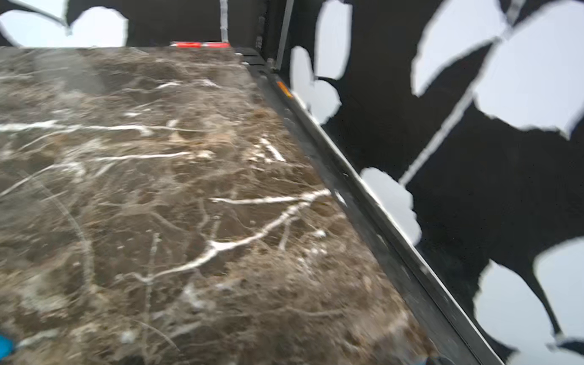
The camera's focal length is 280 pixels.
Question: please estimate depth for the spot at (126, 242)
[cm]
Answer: The camera is 20.3 centimetres from the spot at (126, 242).

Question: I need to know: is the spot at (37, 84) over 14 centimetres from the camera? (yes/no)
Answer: yes

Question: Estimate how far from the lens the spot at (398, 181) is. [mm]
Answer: The camera is 334 millimetres from the spot at (398, 181).

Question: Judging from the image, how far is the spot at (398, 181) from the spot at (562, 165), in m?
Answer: Straight line: 0.141 metres.

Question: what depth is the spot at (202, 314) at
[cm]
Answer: Close to 18.2 centimetres.

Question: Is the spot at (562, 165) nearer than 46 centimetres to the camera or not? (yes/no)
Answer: yes

